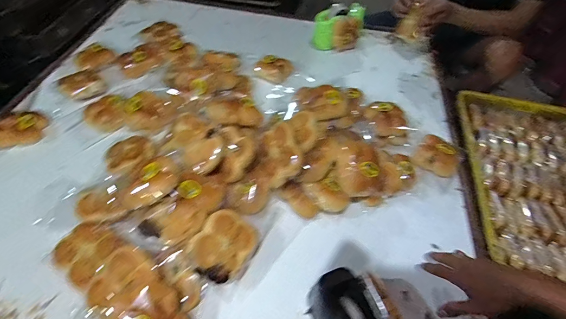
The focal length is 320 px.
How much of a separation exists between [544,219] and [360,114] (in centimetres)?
52.8

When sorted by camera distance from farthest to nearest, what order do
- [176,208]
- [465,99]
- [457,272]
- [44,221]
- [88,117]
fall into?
1. [465,99]
2. [88,117]
3. [44,221]
4. [176,208]
5. [457,272]

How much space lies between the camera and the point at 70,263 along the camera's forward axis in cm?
58.1

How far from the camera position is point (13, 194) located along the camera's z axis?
0.694 meters

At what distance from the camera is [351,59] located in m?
1.084

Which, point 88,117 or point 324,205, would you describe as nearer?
point 324,205

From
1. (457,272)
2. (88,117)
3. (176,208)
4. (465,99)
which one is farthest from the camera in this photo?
(465,99)

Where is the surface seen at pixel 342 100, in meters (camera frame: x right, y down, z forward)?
(0.149, -0.148, 0.792)

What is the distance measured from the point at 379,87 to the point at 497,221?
52.5cm

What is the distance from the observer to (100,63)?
0.967m

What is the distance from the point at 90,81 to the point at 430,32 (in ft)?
3.592

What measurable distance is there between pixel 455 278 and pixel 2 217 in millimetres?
880

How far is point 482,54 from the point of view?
114.6cm

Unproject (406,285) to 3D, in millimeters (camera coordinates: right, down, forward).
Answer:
(246, 250, 632)

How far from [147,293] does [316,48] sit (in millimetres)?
934

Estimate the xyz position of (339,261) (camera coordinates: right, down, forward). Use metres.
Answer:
(0.115, 0.210, 0.653)

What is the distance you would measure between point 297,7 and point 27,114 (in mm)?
1680

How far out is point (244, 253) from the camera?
0.590 m

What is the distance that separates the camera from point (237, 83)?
36.54 inches

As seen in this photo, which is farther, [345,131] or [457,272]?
[345,131]

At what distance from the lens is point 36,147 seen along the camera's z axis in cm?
76.9

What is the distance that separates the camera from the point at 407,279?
63.9 centimetres
